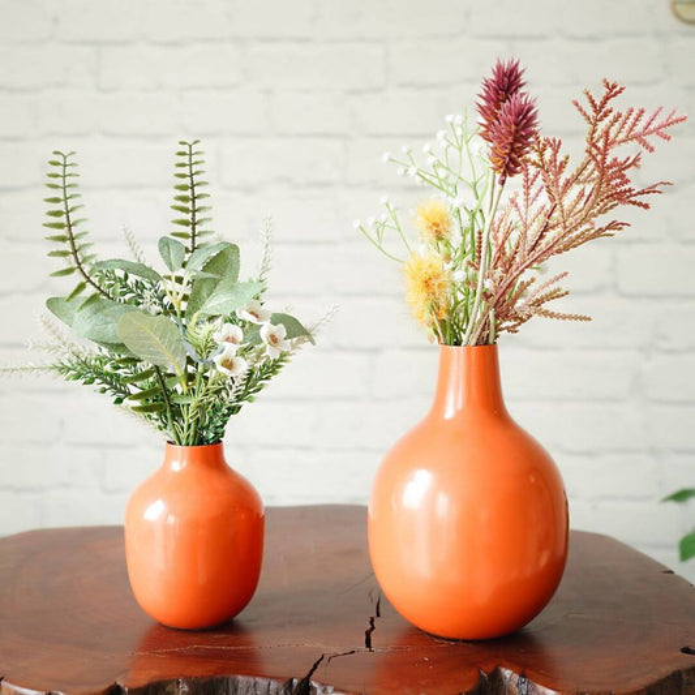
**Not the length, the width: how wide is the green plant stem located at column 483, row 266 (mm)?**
5 mm

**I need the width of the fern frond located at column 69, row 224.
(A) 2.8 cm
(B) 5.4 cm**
(A) 2.8 cm

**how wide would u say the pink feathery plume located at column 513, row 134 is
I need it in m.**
0.028 m

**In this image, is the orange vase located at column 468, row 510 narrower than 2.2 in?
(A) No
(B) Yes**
(A) No

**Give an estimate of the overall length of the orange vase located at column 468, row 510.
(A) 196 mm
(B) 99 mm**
(A) 196 mm

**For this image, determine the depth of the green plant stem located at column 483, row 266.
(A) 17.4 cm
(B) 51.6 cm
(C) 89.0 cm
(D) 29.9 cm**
(C) 89.0 cm

